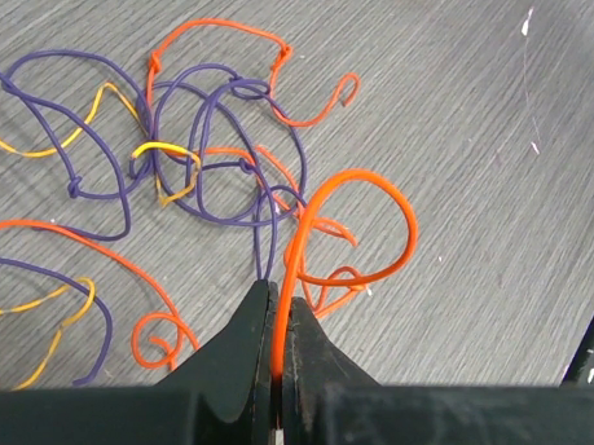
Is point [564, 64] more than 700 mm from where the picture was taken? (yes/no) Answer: No
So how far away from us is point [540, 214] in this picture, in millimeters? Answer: About 341 mm
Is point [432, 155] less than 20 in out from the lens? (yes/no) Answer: Yes
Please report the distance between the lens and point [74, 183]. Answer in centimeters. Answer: About 19.8 cm
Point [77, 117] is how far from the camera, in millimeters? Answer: About 224 mm
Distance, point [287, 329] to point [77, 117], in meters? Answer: About 0.157 m
